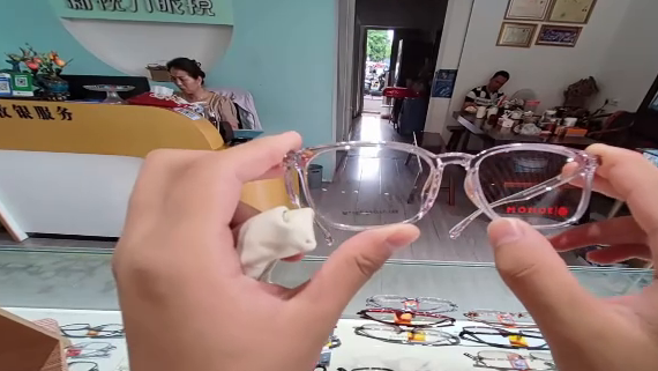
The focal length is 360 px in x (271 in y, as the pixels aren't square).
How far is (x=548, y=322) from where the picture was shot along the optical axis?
10.8 cm

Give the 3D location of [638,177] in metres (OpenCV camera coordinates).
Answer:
(0.122, -0.005, 0.135)

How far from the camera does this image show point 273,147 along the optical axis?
0.145 metres

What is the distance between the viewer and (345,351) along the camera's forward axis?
642 mm

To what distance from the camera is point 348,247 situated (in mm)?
136

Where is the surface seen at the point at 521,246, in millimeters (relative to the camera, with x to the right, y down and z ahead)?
(73, 30, 126)

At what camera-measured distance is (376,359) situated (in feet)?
2.049

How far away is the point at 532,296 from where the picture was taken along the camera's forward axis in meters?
0.113

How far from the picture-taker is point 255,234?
12.4cm

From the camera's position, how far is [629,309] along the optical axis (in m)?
0.104

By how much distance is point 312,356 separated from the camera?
0.390 feet

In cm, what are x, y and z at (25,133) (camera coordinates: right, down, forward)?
(-144.9, -31.1, 197.4)
